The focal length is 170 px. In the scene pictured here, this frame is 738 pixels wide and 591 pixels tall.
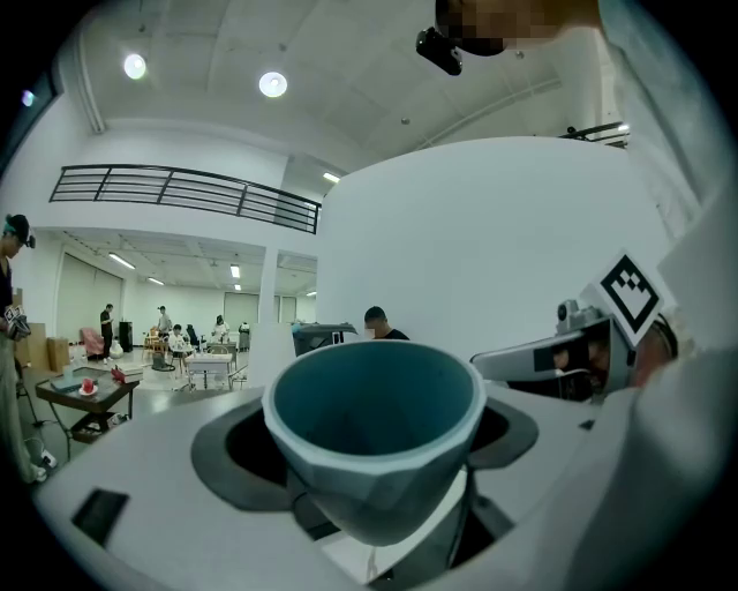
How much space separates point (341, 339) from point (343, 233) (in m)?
1.674

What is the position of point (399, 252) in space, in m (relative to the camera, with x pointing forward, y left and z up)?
(1.694, -0.301, 0.447)

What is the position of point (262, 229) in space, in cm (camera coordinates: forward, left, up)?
(271.0, 189.8, 120.8)

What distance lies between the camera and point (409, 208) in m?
1.624

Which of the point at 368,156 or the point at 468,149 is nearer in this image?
the point at 468,149

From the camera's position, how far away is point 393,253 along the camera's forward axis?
175.2 cm

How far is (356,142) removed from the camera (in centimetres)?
418.5

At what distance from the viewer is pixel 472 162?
1129mm

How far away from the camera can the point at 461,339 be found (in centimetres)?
116.8

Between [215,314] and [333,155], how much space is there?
6779mm

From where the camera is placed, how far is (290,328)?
48.9 centimetres

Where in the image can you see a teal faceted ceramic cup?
[375, 426]

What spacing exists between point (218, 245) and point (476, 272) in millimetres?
3810

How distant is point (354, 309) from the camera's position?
2.165 m

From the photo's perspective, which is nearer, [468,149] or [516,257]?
[516,257]

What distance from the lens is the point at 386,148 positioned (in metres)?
4.333

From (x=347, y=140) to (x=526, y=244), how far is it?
17.871ft

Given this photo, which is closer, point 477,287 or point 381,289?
point 477,287
